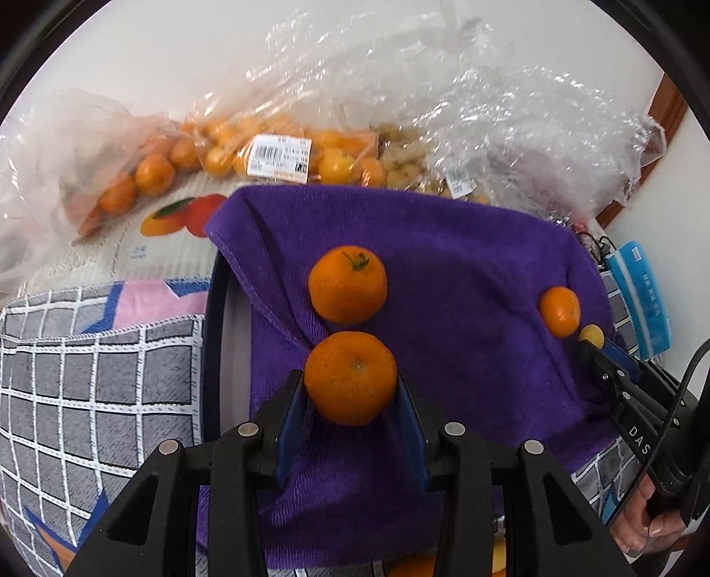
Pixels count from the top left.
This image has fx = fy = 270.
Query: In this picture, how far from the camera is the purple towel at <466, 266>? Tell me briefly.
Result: Roughly 194 millimeters from the viewpoint.
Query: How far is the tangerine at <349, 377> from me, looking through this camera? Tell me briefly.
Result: Looks like 99 millimeters.
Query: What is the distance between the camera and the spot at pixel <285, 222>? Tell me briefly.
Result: Roughly 168 millimeters.
